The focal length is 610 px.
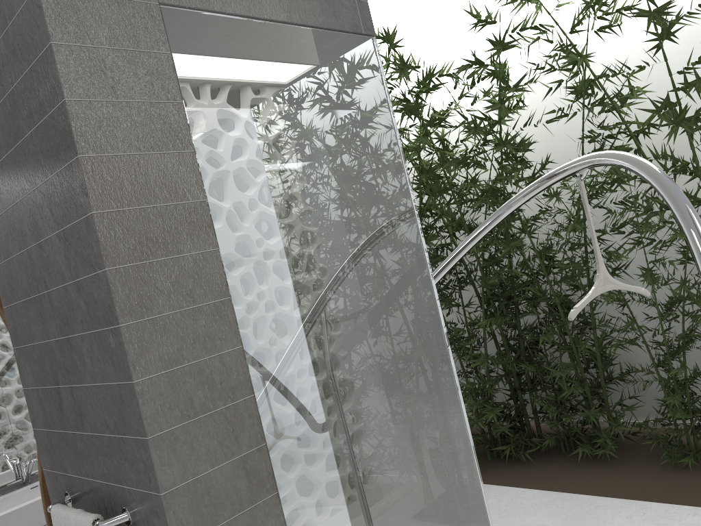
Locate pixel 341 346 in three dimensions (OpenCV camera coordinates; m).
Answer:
(-0.03, 0.26, 1.87)

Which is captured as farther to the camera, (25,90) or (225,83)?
(225,83)

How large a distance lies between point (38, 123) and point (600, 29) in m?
3.54

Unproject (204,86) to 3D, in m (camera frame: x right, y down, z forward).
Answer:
(-0.40, -0.48, 1.67)

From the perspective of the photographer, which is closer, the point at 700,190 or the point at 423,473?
the point at 423,473

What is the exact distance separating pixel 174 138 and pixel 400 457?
3.94ft

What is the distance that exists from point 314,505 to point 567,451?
11.5 feet

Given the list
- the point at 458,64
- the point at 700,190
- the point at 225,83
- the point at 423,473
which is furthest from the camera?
the point at 458,64

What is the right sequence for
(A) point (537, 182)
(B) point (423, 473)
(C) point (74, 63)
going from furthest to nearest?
(A) point (537, 182), (B) point (423, 473), (C) point (74, 63)

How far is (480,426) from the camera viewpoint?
191 inches

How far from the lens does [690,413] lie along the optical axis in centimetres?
399

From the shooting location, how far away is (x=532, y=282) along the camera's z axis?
4844mm

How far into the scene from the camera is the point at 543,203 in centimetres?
500

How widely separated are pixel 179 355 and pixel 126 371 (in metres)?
0.13

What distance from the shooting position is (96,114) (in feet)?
4.72

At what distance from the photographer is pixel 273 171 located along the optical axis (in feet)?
5.88

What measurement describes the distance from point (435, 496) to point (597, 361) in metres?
2.83

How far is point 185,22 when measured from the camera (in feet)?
5.44

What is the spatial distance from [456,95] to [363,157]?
3591 millimetres

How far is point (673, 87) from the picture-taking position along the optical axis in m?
3.52

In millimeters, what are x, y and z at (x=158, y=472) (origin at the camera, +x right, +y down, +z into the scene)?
(-443, 484, 1399)

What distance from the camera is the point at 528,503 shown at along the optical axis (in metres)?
3.84

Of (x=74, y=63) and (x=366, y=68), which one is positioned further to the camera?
(x=366, y=68)
